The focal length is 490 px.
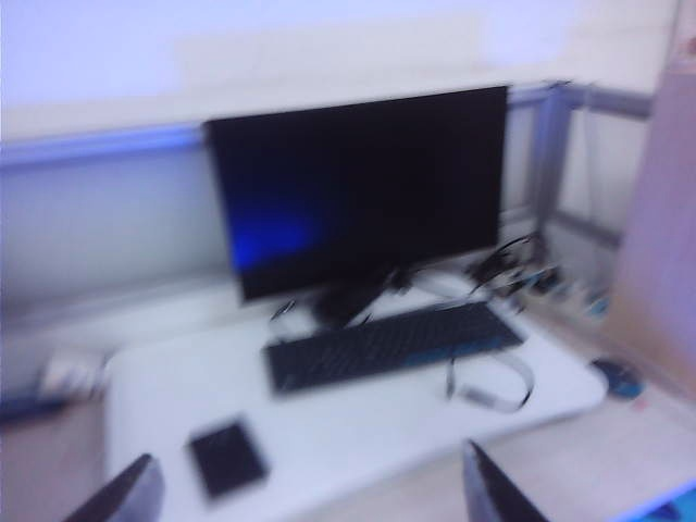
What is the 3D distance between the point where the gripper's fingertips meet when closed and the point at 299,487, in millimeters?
589

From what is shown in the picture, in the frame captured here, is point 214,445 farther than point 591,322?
No

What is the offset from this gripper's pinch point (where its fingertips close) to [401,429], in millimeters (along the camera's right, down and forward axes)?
(73, 200, 612)

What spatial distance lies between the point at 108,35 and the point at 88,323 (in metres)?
0.47

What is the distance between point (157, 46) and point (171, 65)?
0.03 metres

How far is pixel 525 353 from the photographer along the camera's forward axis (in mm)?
849

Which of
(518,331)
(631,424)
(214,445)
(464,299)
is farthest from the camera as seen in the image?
(464,299)

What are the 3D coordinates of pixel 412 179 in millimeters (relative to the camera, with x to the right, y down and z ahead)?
(100, -148, 885)

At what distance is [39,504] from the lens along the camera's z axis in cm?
67.4

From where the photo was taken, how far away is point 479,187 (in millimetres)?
942

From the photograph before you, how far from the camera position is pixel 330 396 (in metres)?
0.77

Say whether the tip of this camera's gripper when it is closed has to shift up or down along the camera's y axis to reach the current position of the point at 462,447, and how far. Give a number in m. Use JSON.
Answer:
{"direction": "down", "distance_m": 0.224}

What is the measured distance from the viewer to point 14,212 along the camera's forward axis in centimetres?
75.9

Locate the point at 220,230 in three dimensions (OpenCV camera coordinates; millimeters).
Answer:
(-252, -59, 908)

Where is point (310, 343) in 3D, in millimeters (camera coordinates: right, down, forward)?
(-82, 141, 860)

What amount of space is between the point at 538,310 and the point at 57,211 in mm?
901

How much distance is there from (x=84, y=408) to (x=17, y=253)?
279 mm

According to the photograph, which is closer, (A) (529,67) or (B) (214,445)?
(B) (214,445)

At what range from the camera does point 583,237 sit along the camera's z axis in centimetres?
108.2

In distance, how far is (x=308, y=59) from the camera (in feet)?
2.89

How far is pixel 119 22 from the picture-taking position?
2.436 ft

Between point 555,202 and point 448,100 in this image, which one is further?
point 555,202

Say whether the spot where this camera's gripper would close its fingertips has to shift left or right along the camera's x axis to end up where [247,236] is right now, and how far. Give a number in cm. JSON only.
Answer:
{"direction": "left", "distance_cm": 17.2}

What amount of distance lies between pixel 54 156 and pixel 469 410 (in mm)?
720

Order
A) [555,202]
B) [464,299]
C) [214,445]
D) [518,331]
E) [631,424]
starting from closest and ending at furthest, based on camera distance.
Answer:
[214,445]
[631,424]
[518,331]
[464,299]
[555,202]

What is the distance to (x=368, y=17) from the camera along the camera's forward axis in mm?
893

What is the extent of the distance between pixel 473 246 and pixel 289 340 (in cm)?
41.4
